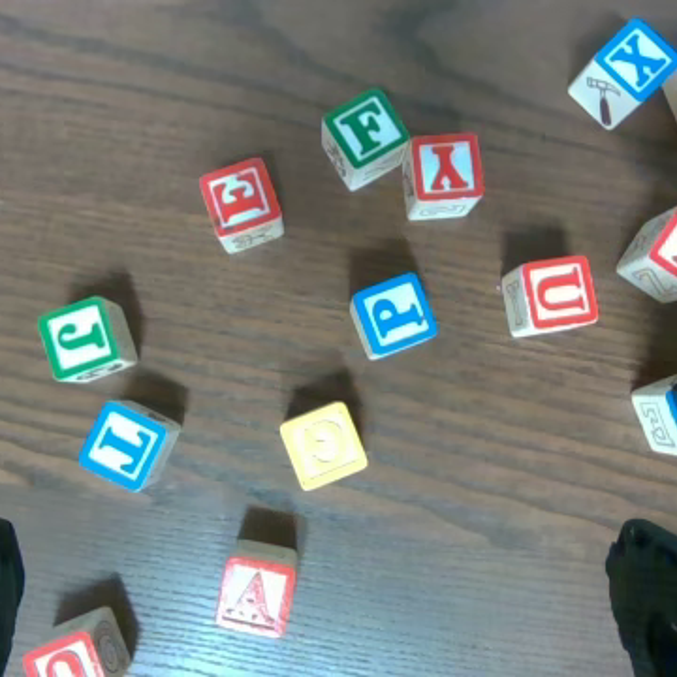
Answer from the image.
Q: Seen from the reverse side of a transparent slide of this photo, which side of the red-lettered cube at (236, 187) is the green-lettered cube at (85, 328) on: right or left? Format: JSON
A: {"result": "right"}
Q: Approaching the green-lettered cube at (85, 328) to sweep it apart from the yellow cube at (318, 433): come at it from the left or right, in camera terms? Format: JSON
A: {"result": "right"}
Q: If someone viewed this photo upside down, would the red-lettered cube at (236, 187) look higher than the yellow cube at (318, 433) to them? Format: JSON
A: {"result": "no"}
